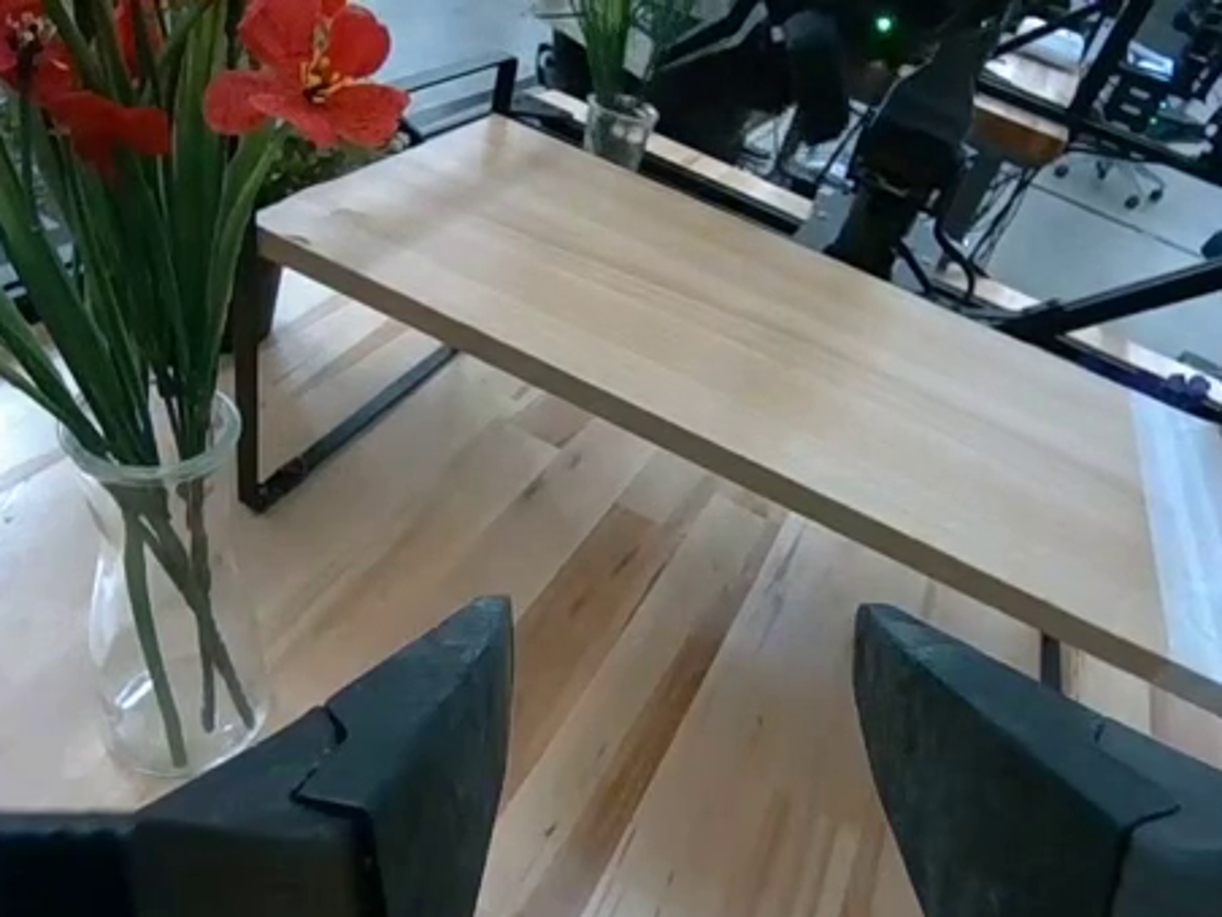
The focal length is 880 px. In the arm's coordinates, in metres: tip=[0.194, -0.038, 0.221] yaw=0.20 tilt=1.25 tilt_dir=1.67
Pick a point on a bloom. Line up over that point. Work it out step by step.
Bloom: pixel (331, 58)
Going straight down, the gripper lands: below the picture
Gap right in the picture ≈ -0.075 m
Gap up in the picture ≈ 0.108 m
Picture right, in the arm's axes = (cos(yaw), sin(yaw)) = (cos(0.20), sin(0.20)) = (0.980, 0.199)
Picture up, in the arm's axes = (-sin(yaw), cos(yaw)) = (-0.199, 0.980)
Move = gap right × picture right + gap up × picture up = -0.075 × (0.980, 0.199) + 0.108 × (-0.199, 0.980) = (-0.095, 0.091) m
New position = tip + move = (0.194, -0.038) + (-0.095, 0.091) = (0.099, 0.053) m
Distance to move = √((-0.095)² + 0.091²) = 0.132 m
Lined up before the move (within 0.02 m)? 0.132 ≥ 0.02, so no
